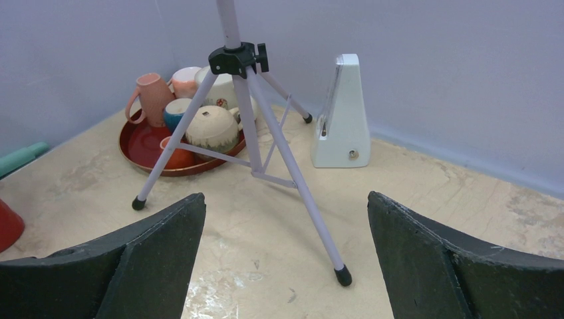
Looking through the camera, the tripod at (233, 60) is about 13 inches away.
The lateral shift required before the jaws line up with the white metronome at (341, 139) is 4 inches right.
Relative to the end effector, the tripod at (233, 60) falls on the left.
